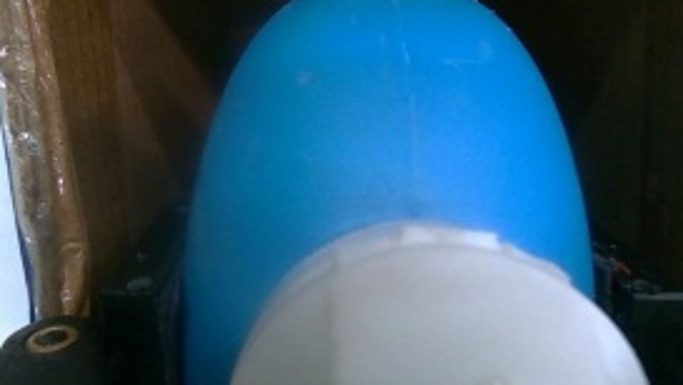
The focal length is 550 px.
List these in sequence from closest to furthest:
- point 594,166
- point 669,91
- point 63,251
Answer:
point 63,251, point 669,91, point 594,166

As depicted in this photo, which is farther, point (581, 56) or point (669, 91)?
point (581, 56)

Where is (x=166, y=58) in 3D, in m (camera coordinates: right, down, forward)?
(-0.039, -0.029, 0.118)

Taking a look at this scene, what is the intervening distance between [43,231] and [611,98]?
0.099m

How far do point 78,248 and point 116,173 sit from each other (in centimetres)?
1.8

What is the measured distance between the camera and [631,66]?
9.9 cm

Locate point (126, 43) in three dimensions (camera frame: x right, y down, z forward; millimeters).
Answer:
(-38, -26, 95)

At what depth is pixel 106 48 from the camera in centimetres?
8.5

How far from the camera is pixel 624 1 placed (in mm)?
100

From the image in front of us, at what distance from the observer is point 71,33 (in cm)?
7.4

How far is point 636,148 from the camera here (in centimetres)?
9.9

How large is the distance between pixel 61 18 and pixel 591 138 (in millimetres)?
98

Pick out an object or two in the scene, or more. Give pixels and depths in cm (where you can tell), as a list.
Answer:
- cardboard box (93,86): 8.0 cm
- blue bottle (391,161)

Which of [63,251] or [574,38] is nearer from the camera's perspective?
[63,251]

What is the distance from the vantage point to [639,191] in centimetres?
9.0

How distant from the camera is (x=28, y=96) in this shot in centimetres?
6.5

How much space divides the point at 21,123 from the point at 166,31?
0.061m

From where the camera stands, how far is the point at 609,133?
0.106 meters
